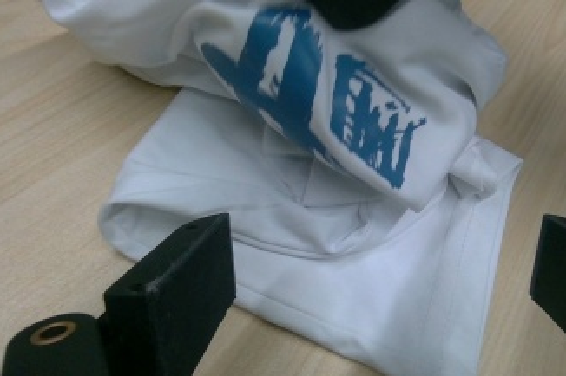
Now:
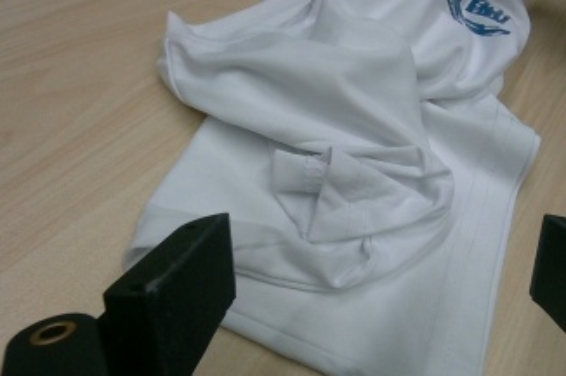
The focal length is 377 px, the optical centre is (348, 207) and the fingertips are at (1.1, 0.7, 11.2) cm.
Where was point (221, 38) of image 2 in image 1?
out of view
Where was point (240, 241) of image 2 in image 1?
[228, 202]
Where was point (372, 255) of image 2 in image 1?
[368, 221]
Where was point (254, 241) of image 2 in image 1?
[243, 203]
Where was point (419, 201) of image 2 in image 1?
[415, 173]
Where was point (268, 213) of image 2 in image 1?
[258, 175]
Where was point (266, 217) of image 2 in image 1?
[256, 178]
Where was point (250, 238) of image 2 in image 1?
[240, 199]
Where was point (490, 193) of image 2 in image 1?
[486, 174]
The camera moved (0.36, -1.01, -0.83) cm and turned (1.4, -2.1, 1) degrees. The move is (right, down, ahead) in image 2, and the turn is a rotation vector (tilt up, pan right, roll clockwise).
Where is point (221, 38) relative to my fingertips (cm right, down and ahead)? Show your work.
In image 1: out of view, so can't triangulate
Depth by eye ≈ 19.5 cm
Right of the camera = (x − centre x) × depth / focal length = (221 − 348) × 19.5 / 377 = -6.6 cm
Down from the camera = (y − centre y) × depth / focal length = (38 − 207) × 19.5 / 377 = -8.7 cm
From the fingertips = (right, down, depth) − fingertips = (-6.6, -8.7, 19.5) − (1.1, 0.7, 11.2) = (-7.7, -9.4, 8.3) cm
Between the fingers? no
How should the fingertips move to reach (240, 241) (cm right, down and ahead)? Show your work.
In image 1: (228, 202)
Lens distortion: small
Without the rotation = (228, 202) rotated by (-1.4, 2.1, -1) degrees = (243, 213)
Parallax in y = 213 − 241 = -28 px
Pixels from centre = 213 − 207 = 6 px
Depth = (focal length × move down − pixels from centre × move ahead) / parallax = (377 × (-1.01) − 6 × (-0.83)) / (-28) = (-380.77 − (-4.98)) / (-28) = -375.79 / (-28) = 13.4 cm
Right of the camera = (x − centre x) × depth / focal length = (240 − 348) × 13.4 / 377 = -3.8 cm
Down from the camera = (y − centre y) × depth / focal length = (241 − 207) × 13.4 / 377 = 1.2 cm
From the fingertips = (right, down, depth) − fingertips = (-3.8, 1.2, 13.4) − (1.1, 0.7, 11.2) = (-4.9, 0.5, 2.2) cm
Between the fingers? no
